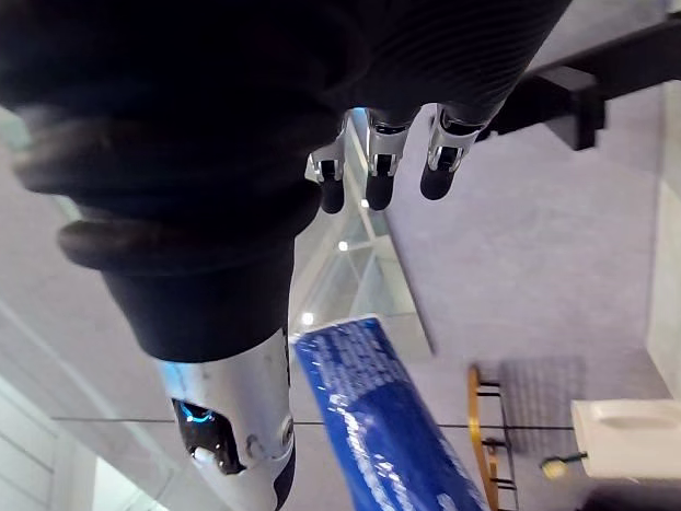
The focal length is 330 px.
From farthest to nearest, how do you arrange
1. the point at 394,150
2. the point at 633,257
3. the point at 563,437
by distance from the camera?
1. the point at 563,437
2. the point at 633,257
3. the point at 394,150

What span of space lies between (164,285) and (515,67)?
0.084 metres

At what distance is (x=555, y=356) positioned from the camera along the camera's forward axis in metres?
0.529

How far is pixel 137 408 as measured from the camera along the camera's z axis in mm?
993

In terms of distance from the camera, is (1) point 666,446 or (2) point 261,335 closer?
(2) point 261,335

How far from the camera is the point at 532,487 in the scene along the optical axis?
0.716 meters

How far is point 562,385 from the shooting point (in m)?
0.554

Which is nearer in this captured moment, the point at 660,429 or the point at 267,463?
the point at 267,463

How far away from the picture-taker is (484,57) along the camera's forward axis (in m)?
0.069

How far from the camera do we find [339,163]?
0.547 ft

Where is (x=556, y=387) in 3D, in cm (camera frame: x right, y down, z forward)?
(36.7, 22.5, 56.0)

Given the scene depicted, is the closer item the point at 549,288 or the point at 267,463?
the point at 267,463

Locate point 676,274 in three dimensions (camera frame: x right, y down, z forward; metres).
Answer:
(0.374, 0.021, 0.371)

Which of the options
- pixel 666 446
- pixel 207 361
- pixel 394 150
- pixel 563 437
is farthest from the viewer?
pixel 563 437

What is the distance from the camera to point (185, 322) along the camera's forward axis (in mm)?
60

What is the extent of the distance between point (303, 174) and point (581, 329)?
0.576m

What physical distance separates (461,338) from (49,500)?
2149 mm

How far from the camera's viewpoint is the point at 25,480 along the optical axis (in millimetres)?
1440

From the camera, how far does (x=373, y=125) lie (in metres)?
0.151

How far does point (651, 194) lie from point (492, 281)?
7.91 inches

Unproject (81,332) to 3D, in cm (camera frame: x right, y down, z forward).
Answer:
(-68.5, 20.3, 84.7)

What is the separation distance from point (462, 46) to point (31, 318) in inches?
49.05

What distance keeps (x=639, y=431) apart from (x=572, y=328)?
0.560ft
